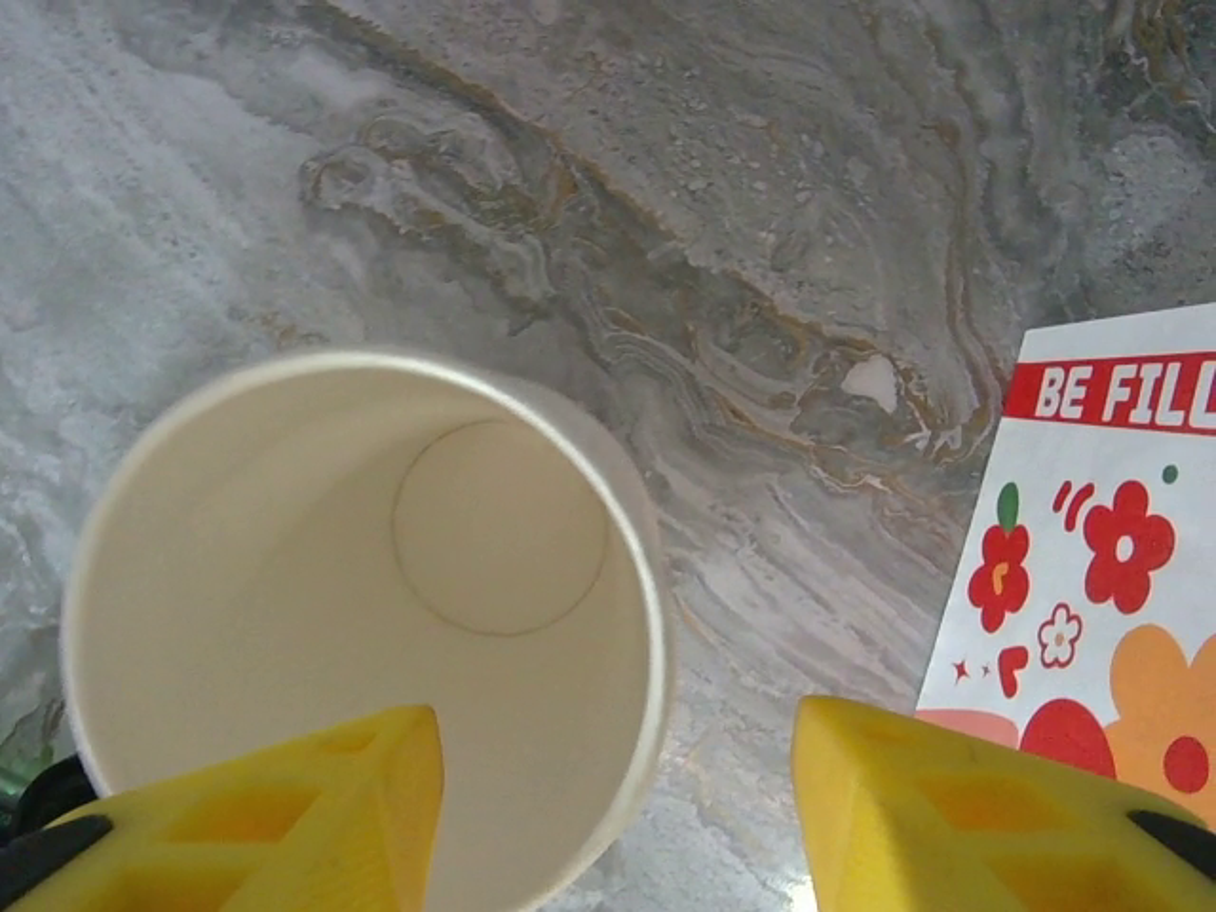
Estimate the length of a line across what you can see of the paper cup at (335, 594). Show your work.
Actual size: about 8.5 cm
Opposite edges: (96, 510), (665, 712)
Apparent size = sqrt((665 - 96)^2 + (712 - 510)^2) = 604 px
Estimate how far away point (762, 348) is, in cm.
27.4
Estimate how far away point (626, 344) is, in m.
0.276
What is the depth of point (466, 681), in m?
0.187
